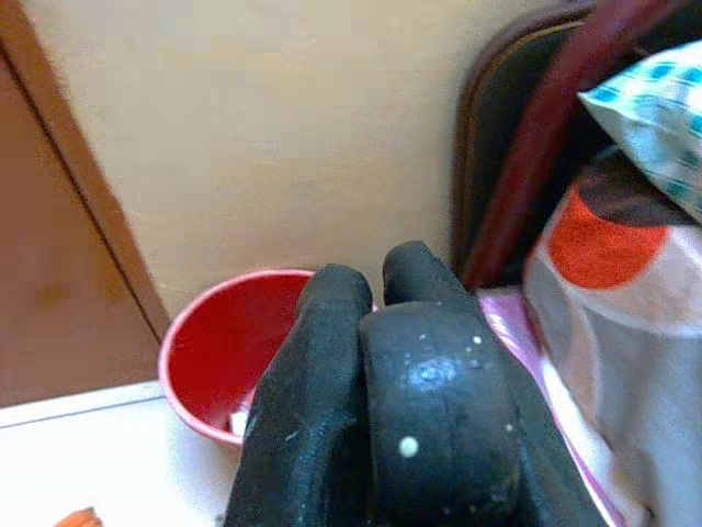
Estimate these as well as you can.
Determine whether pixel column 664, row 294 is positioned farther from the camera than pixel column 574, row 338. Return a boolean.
False

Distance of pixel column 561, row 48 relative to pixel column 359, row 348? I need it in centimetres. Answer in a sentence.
The straight-line distance between pixel column 359, row 348 and pixel column 561, row 48 is 42.1 cm.

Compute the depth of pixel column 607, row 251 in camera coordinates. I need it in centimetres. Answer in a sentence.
In this image, the depth of pixel column 607, row 251 is roughly 40.0 cm.

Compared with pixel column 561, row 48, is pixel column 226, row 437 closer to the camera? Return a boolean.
False

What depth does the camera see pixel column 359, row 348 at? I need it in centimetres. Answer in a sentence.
The photo places pixel column 359, row 348 at a depth of 6.4 cm.

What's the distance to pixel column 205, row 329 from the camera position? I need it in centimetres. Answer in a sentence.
The z-distance from the camera to pixel column 205, row 329 is 63.5 cm.

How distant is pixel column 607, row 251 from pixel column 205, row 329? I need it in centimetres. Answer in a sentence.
Going straight from pixel column 205, row 329 to pixel column 607, row 251 covers 50.8 cm.

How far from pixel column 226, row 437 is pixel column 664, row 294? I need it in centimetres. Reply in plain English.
Straight-line distance, pixel column 664, row 294 to pixel column 226, row 437: 44.7 cm.

